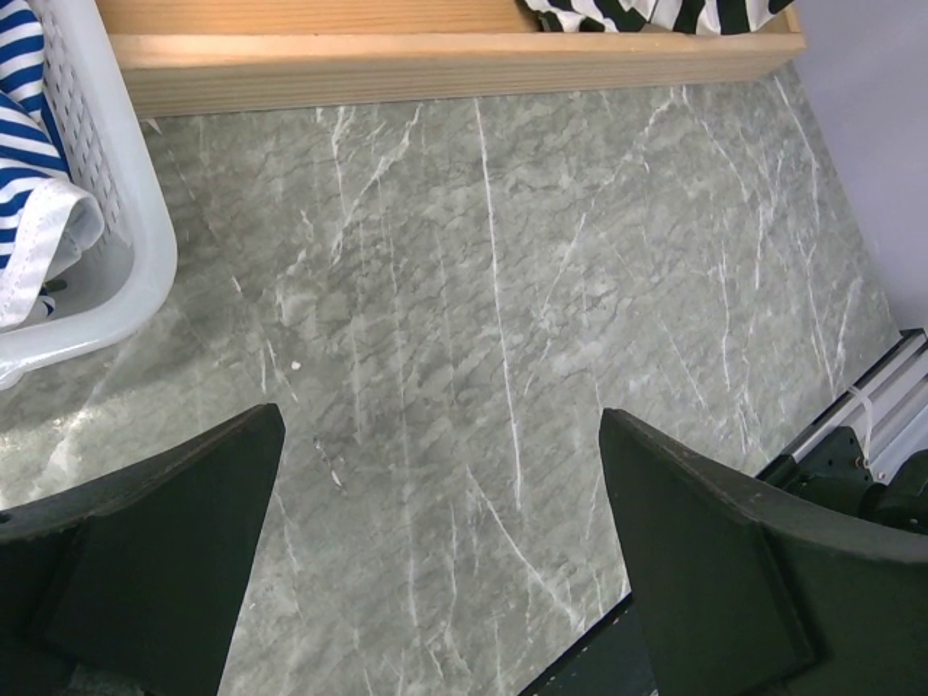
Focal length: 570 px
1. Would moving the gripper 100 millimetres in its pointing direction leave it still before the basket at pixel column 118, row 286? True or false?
False.
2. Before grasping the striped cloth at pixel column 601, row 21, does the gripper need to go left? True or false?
False.
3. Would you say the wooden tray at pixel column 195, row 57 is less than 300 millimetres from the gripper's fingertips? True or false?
True.
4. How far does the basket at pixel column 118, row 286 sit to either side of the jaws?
Left by 12.6 centimetres.
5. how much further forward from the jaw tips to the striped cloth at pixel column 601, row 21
35.4 centimetres.
